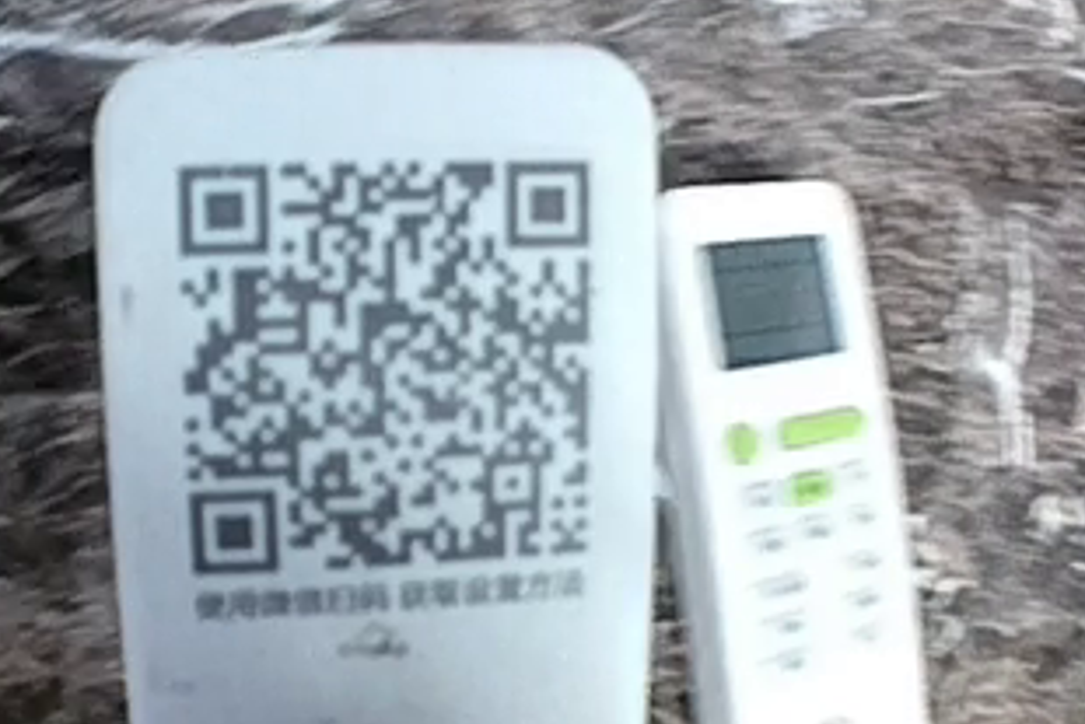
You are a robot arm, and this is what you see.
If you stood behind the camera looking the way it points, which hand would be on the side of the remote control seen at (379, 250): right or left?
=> Left.
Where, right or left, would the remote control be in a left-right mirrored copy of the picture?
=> Right.
